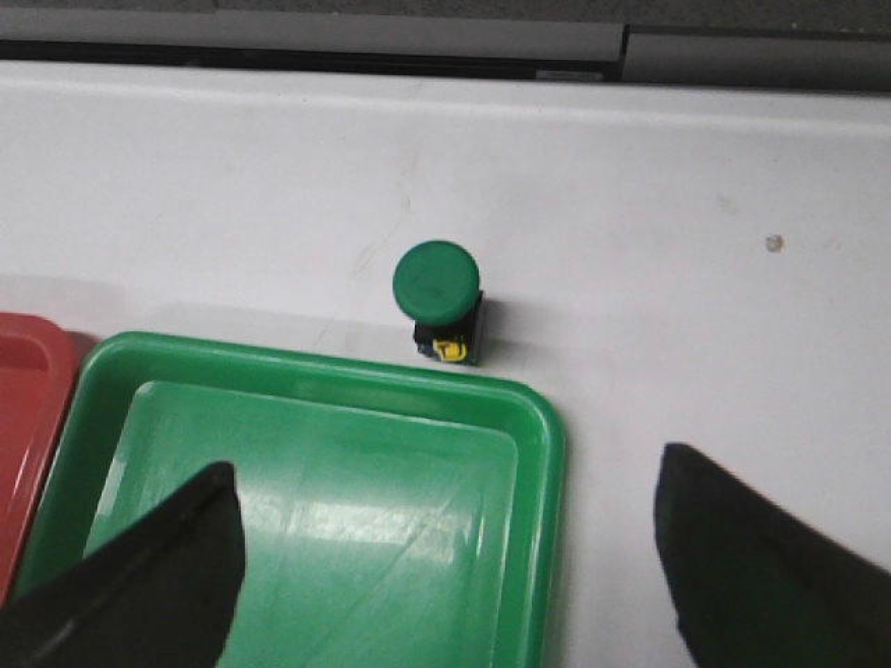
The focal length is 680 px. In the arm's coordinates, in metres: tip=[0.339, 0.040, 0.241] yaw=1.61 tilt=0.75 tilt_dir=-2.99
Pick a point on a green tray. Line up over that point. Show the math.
Green tray: at (400, 487)
Spot straight below the gripper: (509, 564)
Offset right in the image ≈ -0.053 m
Offset up in the image ≈ 0.037 m
Image right, in the arm's axes = (cos(yaw), sin(yaw)) = (cos(1.61), sin(1.61)) = (-0.039, 0.999)
Image up, in the arm's axes = (-sin(yaw), cos(yaw)) = (-0.999, -0.039)
Move = offset right × image right + offset up × image up = -0.053 × (-0.039, 0.999) + 0.037 × (-0.999, -0.039) = (-0.035, -0.054) m
Goal = tip + move = (0.339, 0.040) + (-0.035, -0.054) = (0.304, -0.014) m
Length of the move = √((-0.035)² + (-0.054)²) = 0.064 m
Lined up already (within 0.02 m)? 0.064 ≥ 0.02, so no
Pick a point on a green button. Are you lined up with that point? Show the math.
Green button: at (437, 274)
Spot straight below the gripper: (509, 564)
Offset right in the image ≈ -0.022 m
Offset up in the image ≈ 0.115 m
Image right, in the arm's axes = (cos(yaw), sin(yaw)) = (cos(1.61), sin(1.61)) = (-0.039, 0.999)
Image up, in the arm's axes = (-sin(yaw), cos(yaw)) = (-0.999, -0.039)
Move = offset right × image right + offset up × image up = -0.022 × (-0.039, 0.999) + 0.115 × (-0.999, -0.039) = (-0.114, -0.026) m
Goal = tip + move = (0.339, 0.040) + (-0.114, -0.026) = (0.225, 0.014) m
Length of the move = √((-0.114)² + (-0.026)²) = 0.117 m
Lined up (within 0.02 m)? 0.117 ≥ 0.02, so no
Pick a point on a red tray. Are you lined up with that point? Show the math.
Red tray: at (38, 362)
Spot straight below the gripper: (509, 564)
Offset right in the image ≈ -0.252 m
Offset up in the image ≈ 0.111 m
Image right, in the arm's axes = (cos(yaw), sin(yaw)) = (cos(1.61), sin(1.61)) = (-0.039, 0.999)
Image up, in the arm's axes = (-sin(yaw), cos(yaw)) = (-0.999, -0.039)
Move = offset right × image right + offset up × image up = -0.252 × (-0.039, 0.999) + 0.111 × (-0.999, -0.039) = (-0.101, -0.256) m
Goal = tip + move = (0.339, 0.040) + (-0.101, -0.256) = (0.238, -0.216) m
Length of the move = √((-0.101)² + (-0.256)²) = 0.275 m
Lined up (within 0.02 m)? 0.275 ≥ 0.02, so no
